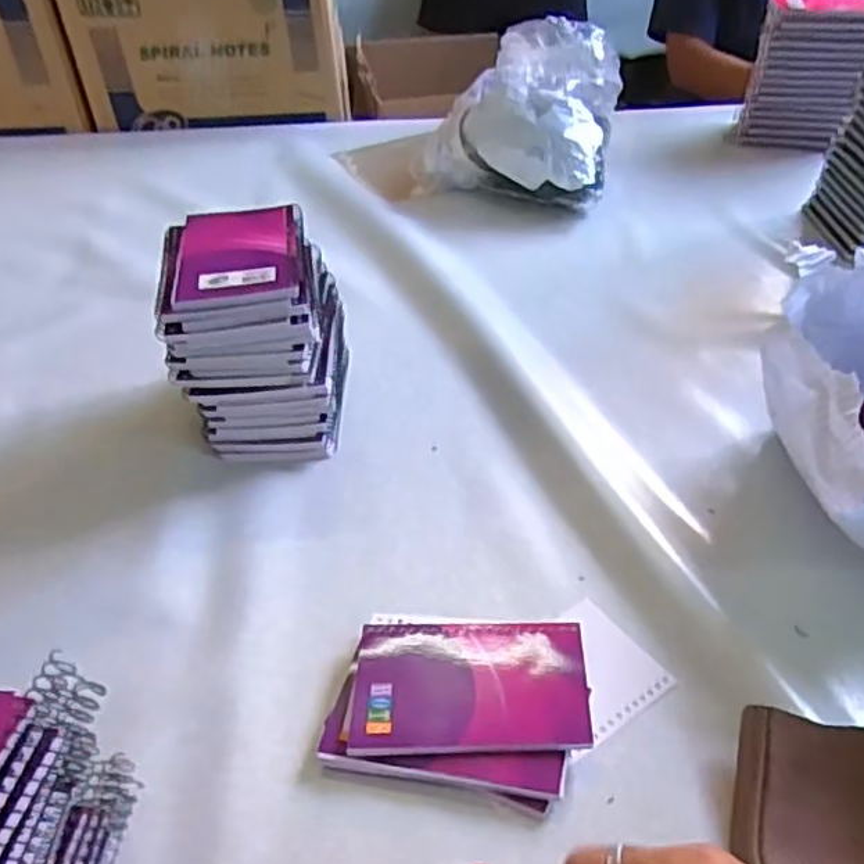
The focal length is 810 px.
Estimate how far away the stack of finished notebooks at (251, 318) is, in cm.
61.2
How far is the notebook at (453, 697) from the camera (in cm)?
45.4
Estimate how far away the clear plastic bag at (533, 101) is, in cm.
97.4
